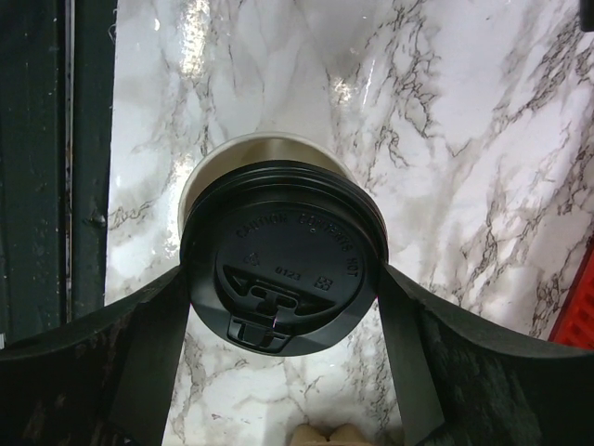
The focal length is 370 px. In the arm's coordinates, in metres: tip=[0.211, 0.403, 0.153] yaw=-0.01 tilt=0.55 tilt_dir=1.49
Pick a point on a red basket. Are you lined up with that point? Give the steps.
Red basket: pixel (574, 327)
Going straight down, the gripper lands at: (284, 273)
Error right in the image ≈ 0.238 m
Error up in the image ≈ -0.112 m
Image right, in the arm's axes = (cos(yaw), sin(yaw)) = (cos(-0.01), sin(-0.01)) = (1.000, -0.010)
Image up, in the arm's axes = (-sin(yaw), cos(yaw)) = (0.010, 1.000)
Move = error right × image right + error up × image up = 0.238 × (1.000, -0.010) + (-0.112) × (0.010, 1.000) = (0.237, -0.114) m
New position = tip + move = (0.211, 0.403) + (0.237, -0.114) = (0.448, 0.289) m
Distance to move = √(0.237² + (-0.114)²) = 0.263 m
Lined up (within 0.02 m)? 0.263 ≥ 0.02, so no
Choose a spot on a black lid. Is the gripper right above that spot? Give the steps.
Black lid: pixel (285, 246)
Going straight down, the gripper lands at: (284, 273)
Error right in the image ≈ 0.000 m
Error up in the image ≈ 0.015 m
Image right, in the arm's axes = (cos(yaw), sin(yaw)) = (cos(-0.01), sin(-0.01)) = (1.000, -0.010)
Image up, in the arm's axes = (-sin(yaw), cos(yaw)) = (0.010, 1.000)
Move = error right × image right + error up × image up = 0.000 × (1.000, -0.010) + 0.015 × (0.010, 1.000) = (0.000, 0.015) m
New position = tip + move = (0.211, 0.403) + (0.000, 0.015) = (0.211, 0.418) m
Distance to move = √(0.000² + 0.015²) = 0.015 m
Lined up (within 0.02 m)? 0.015 < 0.02, so yes
